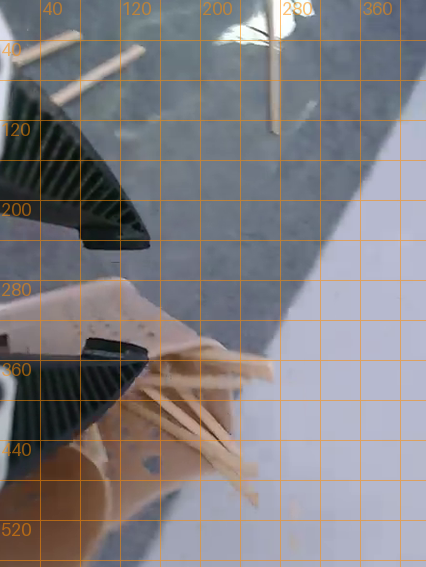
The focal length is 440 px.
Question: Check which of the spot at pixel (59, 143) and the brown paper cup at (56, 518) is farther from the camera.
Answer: The brown paper cup at (56, 518)

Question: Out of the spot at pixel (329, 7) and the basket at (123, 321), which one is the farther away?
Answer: The spot at pixel (329, 7)

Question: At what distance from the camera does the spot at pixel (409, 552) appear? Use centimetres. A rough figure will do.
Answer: 25 cm

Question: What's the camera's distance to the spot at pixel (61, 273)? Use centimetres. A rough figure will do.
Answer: 32 cm

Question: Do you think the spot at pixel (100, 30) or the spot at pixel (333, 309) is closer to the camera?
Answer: The spot at pixel (100, 30)

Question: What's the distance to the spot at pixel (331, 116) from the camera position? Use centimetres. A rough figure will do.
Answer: 40 cm

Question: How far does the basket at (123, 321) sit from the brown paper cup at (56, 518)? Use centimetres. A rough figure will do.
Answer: 10 cm

